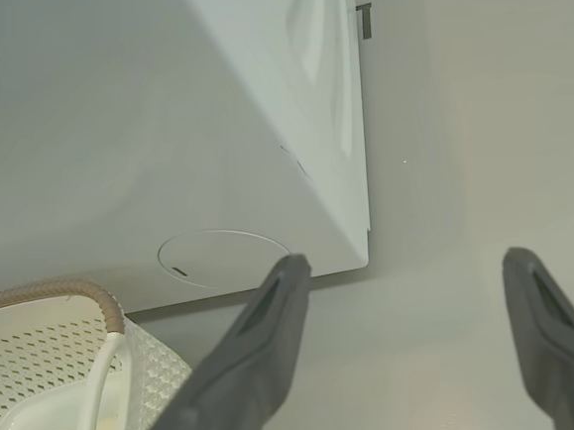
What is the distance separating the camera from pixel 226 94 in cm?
27.1

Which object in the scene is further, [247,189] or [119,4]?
[247,189]

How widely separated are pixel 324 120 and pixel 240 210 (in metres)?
0.095

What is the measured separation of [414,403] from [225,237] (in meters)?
0.201

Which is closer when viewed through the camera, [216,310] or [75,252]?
[75,252]

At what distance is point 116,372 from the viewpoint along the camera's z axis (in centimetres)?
39.6

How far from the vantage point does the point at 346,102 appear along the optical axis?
1.578ft

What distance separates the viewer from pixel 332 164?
384mm

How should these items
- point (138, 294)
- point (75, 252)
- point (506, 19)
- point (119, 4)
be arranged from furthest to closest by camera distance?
point (506, 19)
point (138, 294)
point (75, 252)
point (119, 4)

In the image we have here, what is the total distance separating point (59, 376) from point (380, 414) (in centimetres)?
31.5

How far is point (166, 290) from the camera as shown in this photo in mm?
484

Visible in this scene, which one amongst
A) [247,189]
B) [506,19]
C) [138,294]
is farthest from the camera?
[506,19]

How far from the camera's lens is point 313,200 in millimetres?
354

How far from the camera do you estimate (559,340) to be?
75mm

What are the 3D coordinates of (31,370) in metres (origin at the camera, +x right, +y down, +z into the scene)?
(-0.232, 0.144, 0.523)

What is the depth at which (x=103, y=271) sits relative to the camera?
0.450m

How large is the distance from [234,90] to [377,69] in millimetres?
396

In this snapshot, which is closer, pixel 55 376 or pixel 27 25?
pixel 27 25

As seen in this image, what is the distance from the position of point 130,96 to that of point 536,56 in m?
0.457

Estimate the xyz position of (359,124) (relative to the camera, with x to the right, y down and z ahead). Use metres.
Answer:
(0.074, -0.094, 0.508)

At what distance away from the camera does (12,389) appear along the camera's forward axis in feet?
1.777

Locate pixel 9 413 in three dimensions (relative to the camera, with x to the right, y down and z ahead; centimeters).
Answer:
(-26.6, 19.5, 55.2)

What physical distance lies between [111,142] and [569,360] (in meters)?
0.284
